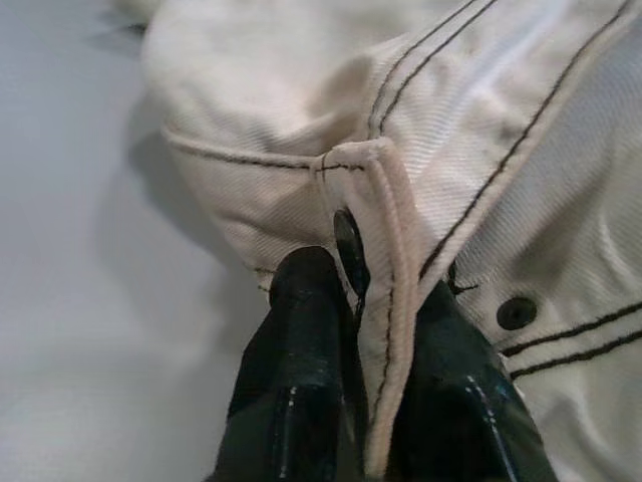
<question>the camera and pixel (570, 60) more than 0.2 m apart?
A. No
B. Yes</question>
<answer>A. No</answer>
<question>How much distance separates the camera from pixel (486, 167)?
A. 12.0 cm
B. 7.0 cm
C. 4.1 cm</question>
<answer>B. 7.0 cm</answer>
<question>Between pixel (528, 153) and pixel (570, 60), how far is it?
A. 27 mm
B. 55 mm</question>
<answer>A. 27 mm</answer>
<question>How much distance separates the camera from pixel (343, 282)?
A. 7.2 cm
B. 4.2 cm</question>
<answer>A. 7.2 cm</answer>
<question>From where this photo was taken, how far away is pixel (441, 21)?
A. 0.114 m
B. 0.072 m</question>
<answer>A. 0.114 m</answer>
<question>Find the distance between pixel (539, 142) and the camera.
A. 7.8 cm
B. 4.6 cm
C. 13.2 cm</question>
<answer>A. 7.8 cm</answer>
